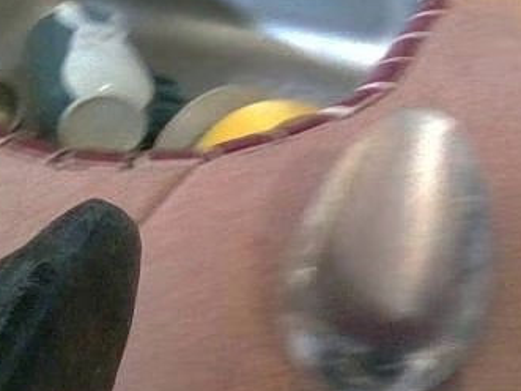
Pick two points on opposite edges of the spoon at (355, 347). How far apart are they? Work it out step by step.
Real span ≈ 3.5 cm
Endpoints: (289, 346), (467, 349)
Span in the image = √((467 - 289)² + (349 - 346)²) = 178 px
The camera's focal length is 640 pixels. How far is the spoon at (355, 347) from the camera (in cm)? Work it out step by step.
Depth = focal length · real span / span in the image = 640 · 3.5 / 178 = 12.6 cm
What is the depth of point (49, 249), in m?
0.08
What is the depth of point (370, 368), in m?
0.11
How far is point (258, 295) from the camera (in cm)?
13.7
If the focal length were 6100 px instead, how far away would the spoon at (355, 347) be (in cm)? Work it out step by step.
Depth = focal length · real span / span in the image = 6100 · 3.5 / 178 = 119.9 cm
